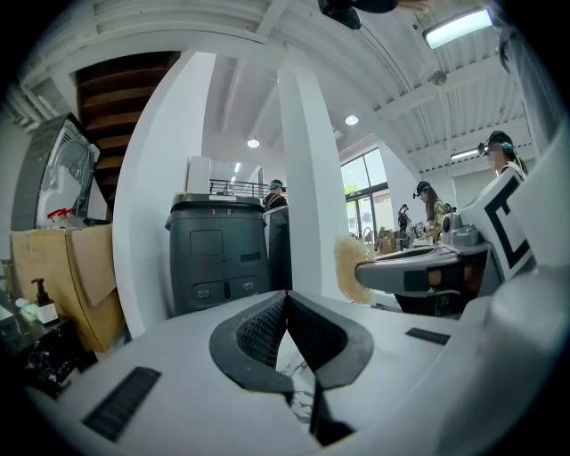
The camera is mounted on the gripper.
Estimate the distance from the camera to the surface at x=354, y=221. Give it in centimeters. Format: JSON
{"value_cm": 534}

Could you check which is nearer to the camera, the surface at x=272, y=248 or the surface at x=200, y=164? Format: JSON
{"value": "surface at x=272, y=248"}

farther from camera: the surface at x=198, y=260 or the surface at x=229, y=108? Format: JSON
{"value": "surface at x=229, y=108"}

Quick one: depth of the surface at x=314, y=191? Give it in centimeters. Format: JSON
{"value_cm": 59}

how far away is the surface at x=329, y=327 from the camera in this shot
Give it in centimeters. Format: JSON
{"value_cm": 6}

